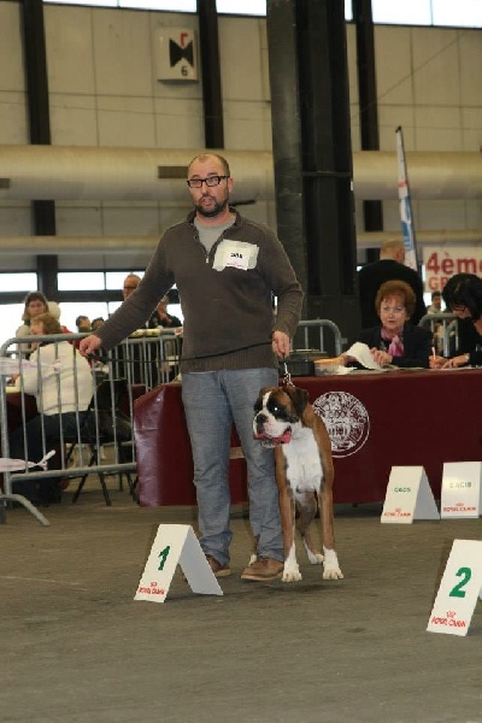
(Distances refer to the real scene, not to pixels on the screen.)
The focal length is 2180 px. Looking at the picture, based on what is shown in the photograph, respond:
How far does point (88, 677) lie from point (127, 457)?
377 inches

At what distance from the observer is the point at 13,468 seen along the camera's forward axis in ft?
42.6

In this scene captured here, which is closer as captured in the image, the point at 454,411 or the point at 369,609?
the point at 369,609

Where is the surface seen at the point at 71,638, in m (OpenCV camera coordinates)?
(-0.54, 0.88, 6.93)

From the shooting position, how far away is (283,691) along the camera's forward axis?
218 inches

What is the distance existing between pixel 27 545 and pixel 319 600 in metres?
3.53

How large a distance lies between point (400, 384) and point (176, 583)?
123 inches

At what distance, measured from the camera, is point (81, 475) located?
13.8 meters

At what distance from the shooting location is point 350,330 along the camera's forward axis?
1525 centimetres

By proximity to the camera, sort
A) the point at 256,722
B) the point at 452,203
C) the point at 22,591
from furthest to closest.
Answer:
the point at 452,203
the point at 22,591
the point at 256,722

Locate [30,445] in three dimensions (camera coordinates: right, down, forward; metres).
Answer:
(-1.35, 0.54, 14.00)

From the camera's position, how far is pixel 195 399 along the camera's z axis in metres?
8.51

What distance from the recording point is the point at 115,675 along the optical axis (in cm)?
599

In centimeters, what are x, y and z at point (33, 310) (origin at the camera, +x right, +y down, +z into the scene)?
(-164, -40, 1716)

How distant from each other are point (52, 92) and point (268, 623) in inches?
863

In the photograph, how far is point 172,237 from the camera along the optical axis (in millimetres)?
8524

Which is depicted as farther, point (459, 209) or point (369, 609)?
point (459, 209)

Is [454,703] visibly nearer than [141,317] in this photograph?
Yes

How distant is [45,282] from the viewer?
29.0 meters

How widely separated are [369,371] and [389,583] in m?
3.63

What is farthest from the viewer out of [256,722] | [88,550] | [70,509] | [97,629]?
[70,509]

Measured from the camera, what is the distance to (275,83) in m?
14.7

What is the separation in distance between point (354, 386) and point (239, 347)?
3.06 metres
